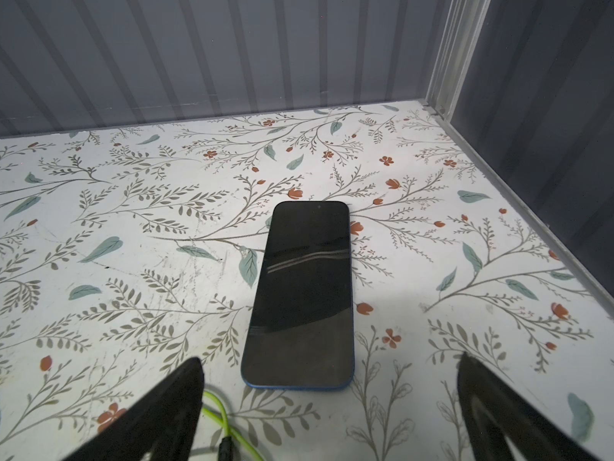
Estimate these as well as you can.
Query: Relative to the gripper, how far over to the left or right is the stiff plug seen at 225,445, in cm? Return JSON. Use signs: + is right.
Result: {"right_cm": -5.8}
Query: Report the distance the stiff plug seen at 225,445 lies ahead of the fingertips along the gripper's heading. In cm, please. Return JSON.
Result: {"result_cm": 1.1}
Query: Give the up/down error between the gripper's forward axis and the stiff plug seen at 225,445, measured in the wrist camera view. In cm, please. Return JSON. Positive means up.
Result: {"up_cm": -7.0}
